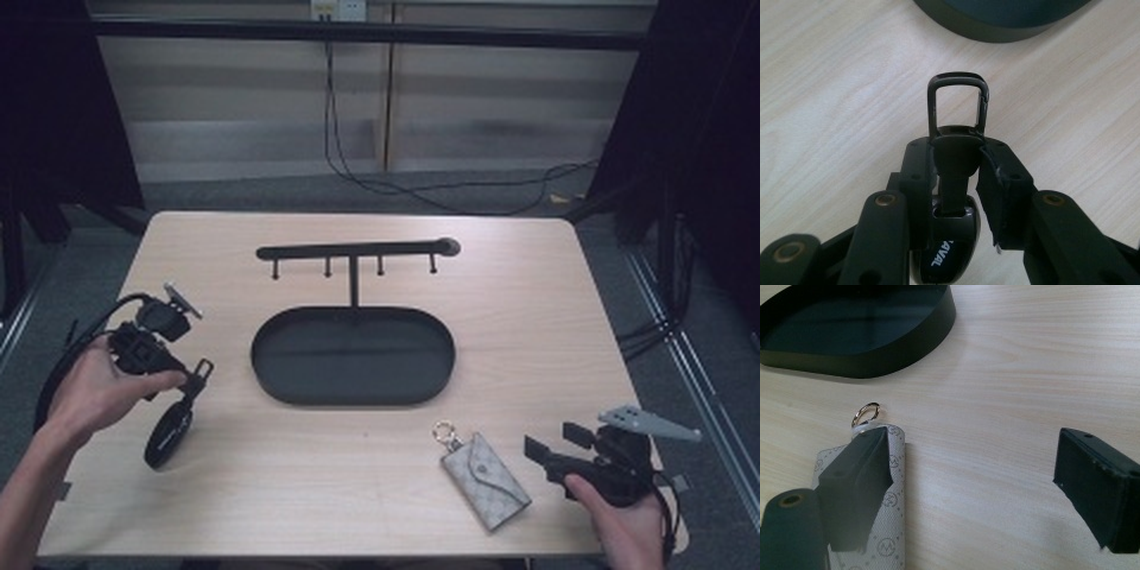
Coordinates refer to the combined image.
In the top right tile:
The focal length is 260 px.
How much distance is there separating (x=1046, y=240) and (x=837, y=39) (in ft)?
0.548

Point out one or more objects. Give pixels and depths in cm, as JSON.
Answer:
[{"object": "carabiner clip", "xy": [958, 101], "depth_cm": 18.2}]

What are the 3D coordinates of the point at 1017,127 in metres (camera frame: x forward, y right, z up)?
(0.192, 0.048, 0.011)

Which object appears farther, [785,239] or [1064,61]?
[1064,61]

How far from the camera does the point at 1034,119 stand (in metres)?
0.194

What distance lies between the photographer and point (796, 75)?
0.526ft

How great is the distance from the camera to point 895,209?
6.6 centimetres

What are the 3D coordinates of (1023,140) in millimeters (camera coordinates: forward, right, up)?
(193, 53, 1)

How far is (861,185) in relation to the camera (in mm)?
172

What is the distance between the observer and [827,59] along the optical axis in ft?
0.536

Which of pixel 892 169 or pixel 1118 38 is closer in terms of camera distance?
pixel 892 169

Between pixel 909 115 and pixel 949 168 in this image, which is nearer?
pixel 949 168

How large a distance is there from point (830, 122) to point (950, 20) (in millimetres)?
103

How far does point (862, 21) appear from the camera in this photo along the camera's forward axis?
0.546 ft

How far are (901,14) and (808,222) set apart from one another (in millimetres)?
154

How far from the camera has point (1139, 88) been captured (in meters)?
0.209

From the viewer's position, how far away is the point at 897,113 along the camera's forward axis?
0.572ft

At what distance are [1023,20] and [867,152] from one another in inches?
5.07
